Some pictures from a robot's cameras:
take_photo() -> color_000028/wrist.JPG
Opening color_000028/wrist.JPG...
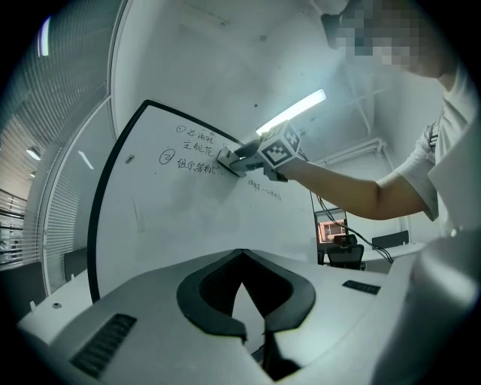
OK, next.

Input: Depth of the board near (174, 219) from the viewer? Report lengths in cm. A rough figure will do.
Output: 23
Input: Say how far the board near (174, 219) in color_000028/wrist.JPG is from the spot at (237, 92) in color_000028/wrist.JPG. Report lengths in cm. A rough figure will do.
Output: 255
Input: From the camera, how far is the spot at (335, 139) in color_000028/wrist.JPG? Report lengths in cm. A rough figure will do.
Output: 176
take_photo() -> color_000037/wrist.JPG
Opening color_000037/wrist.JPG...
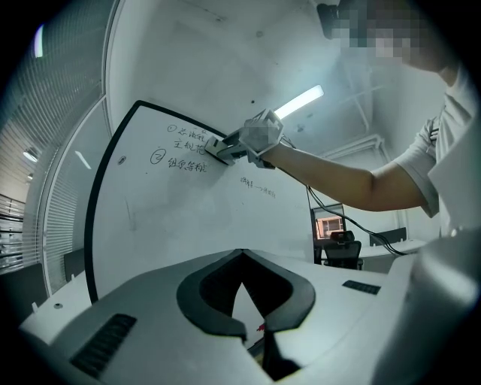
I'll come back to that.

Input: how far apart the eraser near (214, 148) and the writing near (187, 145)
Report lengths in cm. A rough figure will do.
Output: 8
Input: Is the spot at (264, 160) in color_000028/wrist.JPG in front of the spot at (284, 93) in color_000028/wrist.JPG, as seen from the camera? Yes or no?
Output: yes
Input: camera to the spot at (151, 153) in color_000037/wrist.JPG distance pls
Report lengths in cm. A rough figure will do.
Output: 24
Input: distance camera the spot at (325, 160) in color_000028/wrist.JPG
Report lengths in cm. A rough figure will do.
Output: 222
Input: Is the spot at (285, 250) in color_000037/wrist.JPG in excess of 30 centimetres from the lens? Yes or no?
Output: yes
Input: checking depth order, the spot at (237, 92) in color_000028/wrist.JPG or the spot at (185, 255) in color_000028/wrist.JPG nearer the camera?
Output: spot at (185, 255) in color_000028/wrist.JPG
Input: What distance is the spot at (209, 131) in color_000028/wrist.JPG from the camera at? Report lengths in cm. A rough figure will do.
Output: 36
